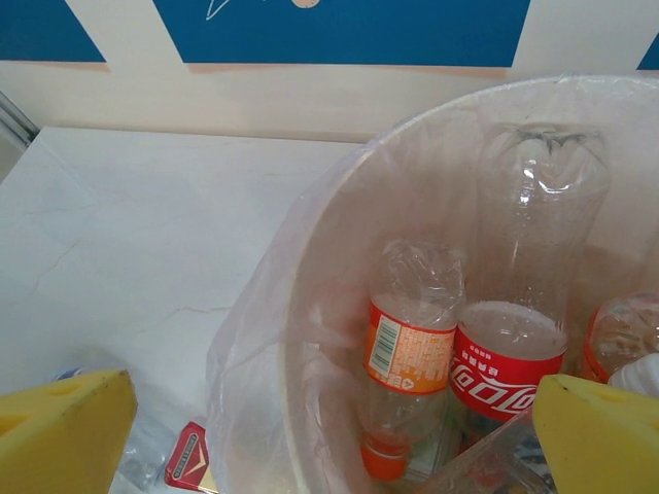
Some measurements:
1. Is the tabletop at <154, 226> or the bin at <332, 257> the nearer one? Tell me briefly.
The bin is the nearer one.
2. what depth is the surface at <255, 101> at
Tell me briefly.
Depth: 58 cm.
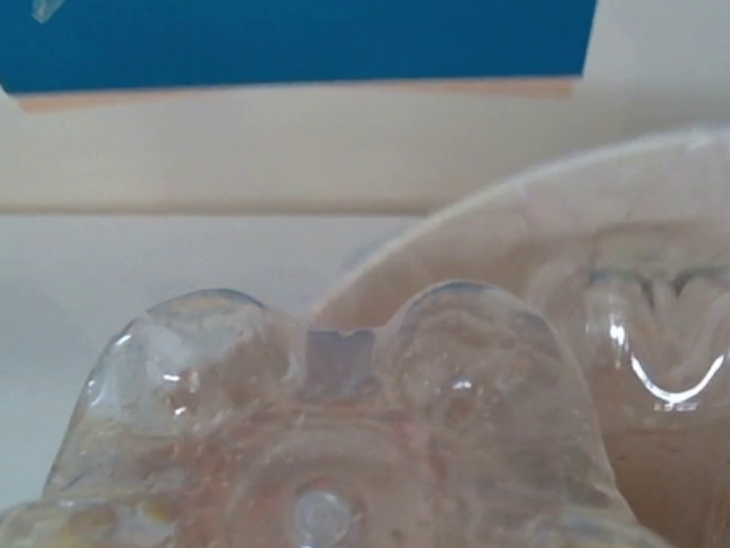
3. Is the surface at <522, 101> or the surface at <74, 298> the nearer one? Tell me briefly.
The surface at <522, 101> is the nearer one.
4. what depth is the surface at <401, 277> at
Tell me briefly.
Depth: 15 cm.
